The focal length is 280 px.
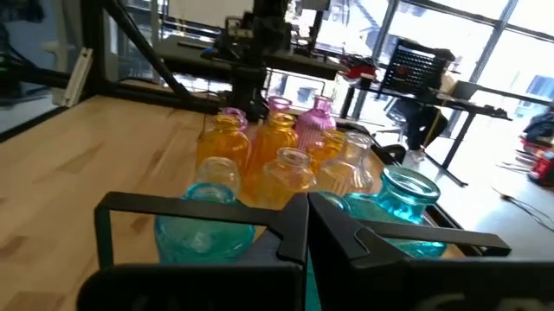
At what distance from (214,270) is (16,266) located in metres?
0.346

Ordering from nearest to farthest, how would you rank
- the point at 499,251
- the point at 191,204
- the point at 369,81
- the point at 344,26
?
the point at 191,204
the point at 499,251
the point at 369,81
the point at 344,26

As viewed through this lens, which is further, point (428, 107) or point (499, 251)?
point (428, 107)

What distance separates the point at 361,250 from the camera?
2.43 inches

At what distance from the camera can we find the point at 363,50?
355.9 cm

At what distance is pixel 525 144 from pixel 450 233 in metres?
5.322

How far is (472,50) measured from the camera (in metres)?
3.761

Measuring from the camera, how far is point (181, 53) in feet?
3.482

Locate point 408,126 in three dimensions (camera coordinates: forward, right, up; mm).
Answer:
(3215, 1441, 342)

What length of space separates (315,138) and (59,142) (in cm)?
42.7

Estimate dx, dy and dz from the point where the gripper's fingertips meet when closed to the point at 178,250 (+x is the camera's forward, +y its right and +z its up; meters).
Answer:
(0.076, -0.079, -0.043)

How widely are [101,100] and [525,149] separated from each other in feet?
17.317

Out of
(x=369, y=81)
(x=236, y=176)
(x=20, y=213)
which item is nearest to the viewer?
(x=236, y=176)

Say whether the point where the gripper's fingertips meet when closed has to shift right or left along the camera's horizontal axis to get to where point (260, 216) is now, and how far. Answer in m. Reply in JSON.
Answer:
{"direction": "left", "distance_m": 0.021}

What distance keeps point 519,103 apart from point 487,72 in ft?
2.551

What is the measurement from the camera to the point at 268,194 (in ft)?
0.988

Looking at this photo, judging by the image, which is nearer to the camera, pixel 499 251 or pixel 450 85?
pixel 499 251

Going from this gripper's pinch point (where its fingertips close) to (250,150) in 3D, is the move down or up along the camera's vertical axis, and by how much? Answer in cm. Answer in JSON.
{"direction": "up", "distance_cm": 2.6}

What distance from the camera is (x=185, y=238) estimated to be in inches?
7.42

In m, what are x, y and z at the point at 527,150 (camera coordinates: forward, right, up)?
(4.076, 3.587, 0.082)

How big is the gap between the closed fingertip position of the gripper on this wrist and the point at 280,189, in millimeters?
187

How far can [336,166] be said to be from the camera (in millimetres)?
301

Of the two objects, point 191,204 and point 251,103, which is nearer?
point 191,204

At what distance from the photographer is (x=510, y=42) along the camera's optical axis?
3.784m

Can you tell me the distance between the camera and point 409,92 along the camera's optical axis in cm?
243.8

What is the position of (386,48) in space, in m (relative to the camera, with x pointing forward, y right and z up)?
(3.592, 1.336, 1.381)

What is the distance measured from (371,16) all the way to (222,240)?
385.0 cm
